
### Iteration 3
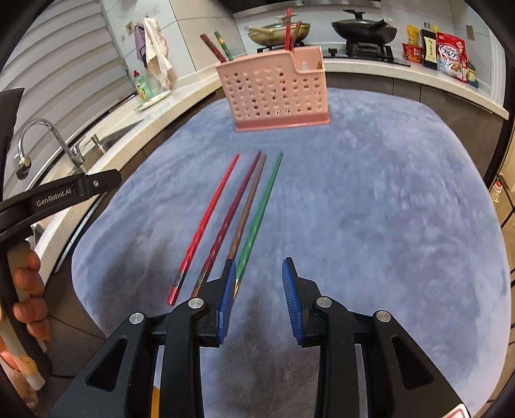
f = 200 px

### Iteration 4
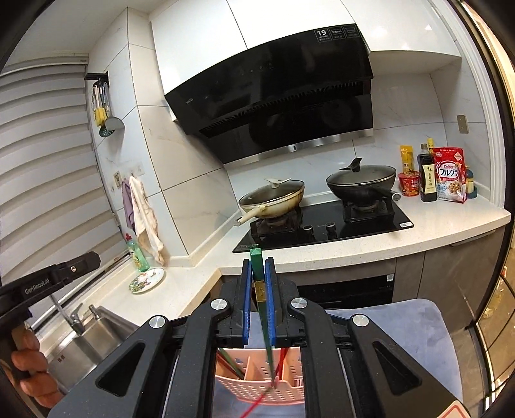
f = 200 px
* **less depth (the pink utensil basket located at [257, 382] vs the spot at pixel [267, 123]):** The pink utensil basket located at [257, 382].
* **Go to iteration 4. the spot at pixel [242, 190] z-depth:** 1276 mm.
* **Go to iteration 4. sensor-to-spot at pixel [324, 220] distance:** 881 mm.
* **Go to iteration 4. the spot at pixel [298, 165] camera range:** 1107 mm.
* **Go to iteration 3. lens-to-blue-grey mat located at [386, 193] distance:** 200 mm.
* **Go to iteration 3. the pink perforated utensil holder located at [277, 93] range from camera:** 291 mm.
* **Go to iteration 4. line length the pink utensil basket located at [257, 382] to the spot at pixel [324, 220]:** 763 mm.
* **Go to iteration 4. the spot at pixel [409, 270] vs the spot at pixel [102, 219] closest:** The spot at pixel [409, 270].
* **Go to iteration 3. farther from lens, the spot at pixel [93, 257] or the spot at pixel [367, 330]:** The spot at pixel [93, 257].
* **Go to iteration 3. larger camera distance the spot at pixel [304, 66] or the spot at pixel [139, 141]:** The spot at pixel [139, 141].
